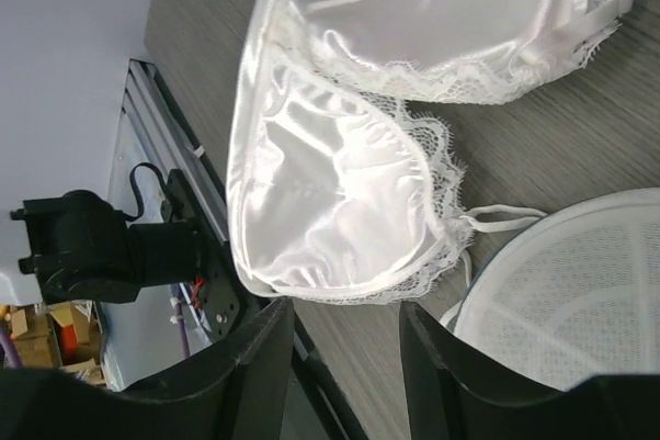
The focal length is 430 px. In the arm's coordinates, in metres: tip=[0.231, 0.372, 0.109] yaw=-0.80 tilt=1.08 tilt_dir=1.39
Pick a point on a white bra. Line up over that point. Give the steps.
White bra: at (346, 214)
Going straight down, the gripper lands at: (467, 287)
Gap right in the picture ~ -0.084 m
Gap up in the picture ~ 0.036 m
Picture right, in the arm's axes = (cos(yaw), sin(yaw)) = (cos(-0.80), sin(-0.80)) = (0.697, -0.717)
Picture up, in the arm's axes = (-sin(yaw), cos(yaw)) = (0.717, 0.697)
Move = gap right * picture right + gap up * picture up = -0.084 * (0.697, -0.717) + 0.036 * (0.717, 0.697) = (-0.033, 0.085) m
New position = tip + move = (0.231, 0.372) + (-0.033, 0.085) = (0.198, 0.457) m
Length of the move = sqrt((-0.033)**2 + 0.085**2) = 0.091 m
Lined up already (within 0.02 m)? 0.091 >= 0.02, so no
